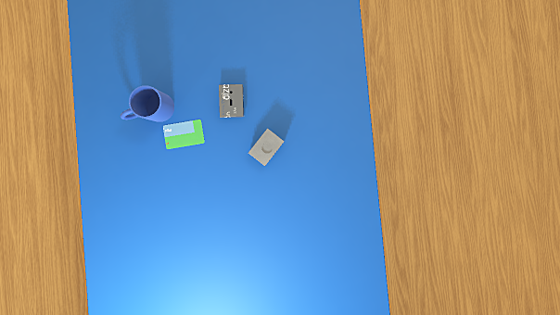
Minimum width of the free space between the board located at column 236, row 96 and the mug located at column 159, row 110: 10.3 centimeters
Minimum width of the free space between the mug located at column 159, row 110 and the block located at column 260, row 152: 19.2 centimeters
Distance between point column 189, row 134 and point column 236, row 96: 13.6 centimeters
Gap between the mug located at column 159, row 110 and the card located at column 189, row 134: 0.9 centimeters
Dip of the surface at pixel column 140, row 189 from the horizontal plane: 0°
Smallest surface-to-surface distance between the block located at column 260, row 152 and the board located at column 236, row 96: 5.9 centimeters
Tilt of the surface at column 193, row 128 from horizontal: 0°
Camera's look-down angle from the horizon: 89°
